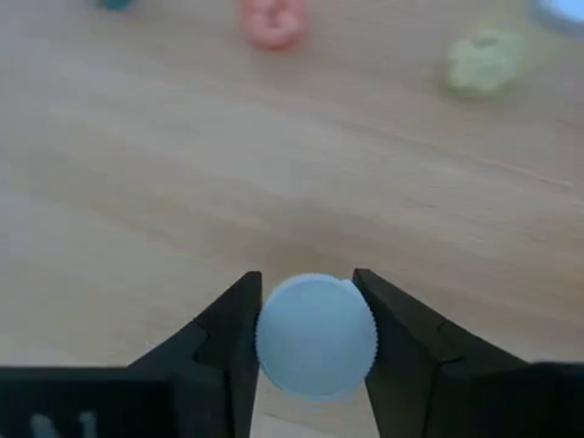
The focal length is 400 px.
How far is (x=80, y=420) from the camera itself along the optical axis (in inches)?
1.34

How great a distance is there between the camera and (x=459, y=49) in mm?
130

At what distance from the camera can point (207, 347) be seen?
0.063m

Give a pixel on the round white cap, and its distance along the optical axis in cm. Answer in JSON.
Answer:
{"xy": [314, 335], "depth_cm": 7.9}

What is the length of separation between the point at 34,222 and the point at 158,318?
2.30 inches

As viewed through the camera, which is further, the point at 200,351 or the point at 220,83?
the point at 220,83

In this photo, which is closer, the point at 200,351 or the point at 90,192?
the point at 200,351

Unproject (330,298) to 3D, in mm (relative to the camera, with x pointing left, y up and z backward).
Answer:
(-8, -16, -81)

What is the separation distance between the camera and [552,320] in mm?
140

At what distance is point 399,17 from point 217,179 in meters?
0.083

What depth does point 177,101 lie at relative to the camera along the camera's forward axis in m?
0.137

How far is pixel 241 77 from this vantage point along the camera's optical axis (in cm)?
13.7

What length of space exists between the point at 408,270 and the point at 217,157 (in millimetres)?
78

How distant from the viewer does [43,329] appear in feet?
0.461

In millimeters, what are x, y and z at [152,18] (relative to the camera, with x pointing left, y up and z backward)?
(49, 71, -136)

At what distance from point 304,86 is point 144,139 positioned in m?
0.060

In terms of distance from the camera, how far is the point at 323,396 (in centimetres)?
7.8

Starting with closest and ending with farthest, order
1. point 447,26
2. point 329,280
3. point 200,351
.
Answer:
point 200,351
point 329,280
point 447,26
